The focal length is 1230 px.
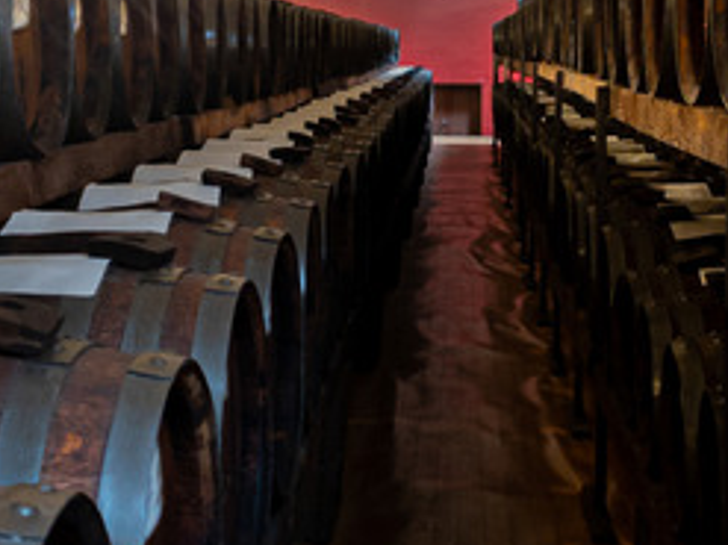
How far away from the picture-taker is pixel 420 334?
7.61 m

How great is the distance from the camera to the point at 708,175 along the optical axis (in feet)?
17.7

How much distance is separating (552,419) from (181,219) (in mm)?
3269

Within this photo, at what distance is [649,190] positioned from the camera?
181 inches

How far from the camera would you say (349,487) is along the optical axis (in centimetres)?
513

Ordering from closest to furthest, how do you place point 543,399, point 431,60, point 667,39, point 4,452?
point 4,452, point 667,39, point 543,399, point 431,60

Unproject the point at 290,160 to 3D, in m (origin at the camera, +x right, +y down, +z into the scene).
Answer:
(-0.27, -0.44, 4.78)

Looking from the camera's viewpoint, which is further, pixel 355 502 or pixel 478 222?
pixel 478 222

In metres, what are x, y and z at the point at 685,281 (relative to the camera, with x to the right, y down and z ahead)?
(0.89, 0.02, 3.31)

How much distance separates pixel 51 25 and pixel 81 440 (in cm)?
182

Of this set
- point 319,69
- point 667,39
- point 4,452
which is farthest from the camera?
point 319,69

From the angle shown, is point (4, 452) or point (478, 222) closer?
point (4, 452)

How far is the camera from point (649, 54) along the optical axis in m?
3.26

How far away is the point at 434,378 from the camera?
6.64 m

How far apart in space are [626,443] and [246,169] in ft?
5.05

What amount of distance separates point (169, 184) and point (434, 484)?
2.21 meters

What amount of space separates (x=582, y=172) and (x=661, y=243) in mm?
1996

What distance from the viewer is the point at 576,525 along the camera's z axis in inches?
186

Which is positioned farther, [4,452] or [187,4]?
[187,4]

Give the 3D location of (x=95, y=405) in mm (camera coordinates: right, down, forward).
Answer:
(-388, 191, 1900)

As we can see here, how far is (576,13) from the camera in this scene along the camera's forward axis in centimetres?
610

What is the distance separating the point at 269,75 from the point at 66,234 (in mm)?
4743

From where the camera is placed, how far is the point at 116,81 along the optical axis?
4.04m
